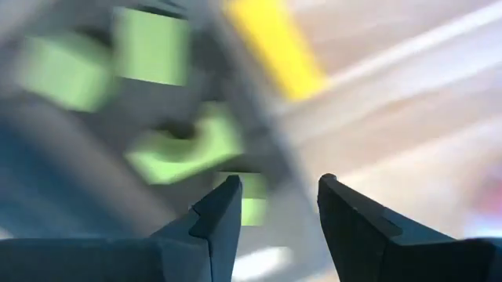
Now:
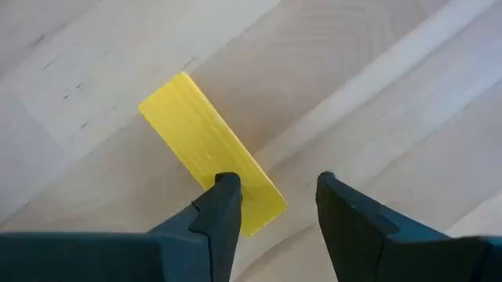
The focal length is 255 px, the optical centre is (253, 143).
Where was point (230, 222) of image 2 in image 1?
on the gripper
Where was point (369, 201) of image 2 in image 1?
on the gripper
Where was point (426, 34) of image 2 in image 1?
out of view
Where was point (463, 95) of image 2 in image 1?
out of view
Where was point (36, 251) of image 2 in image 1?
on the gripper
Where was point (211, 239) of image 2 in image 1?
on the gripper
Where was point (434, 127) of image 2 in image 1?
out of view
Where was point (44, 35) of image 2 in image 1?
out of view
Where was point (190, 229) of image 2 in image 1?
on the gripper
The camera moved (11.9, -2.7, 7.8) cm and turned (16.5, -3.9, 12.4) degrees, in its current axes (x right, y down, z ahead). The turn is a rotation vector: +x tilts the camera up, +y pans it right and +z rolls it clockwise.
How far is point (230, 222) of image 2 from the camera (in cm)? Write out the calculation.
In image 1: it moves with the camera, so can't triangulate
Estimated depth ≈ 8.2 cm
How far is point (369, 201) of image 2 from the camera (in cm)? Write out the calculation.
In image 1: it moves with the camera, so can't triangulate
Estimated depth ≈ 7.9 cm
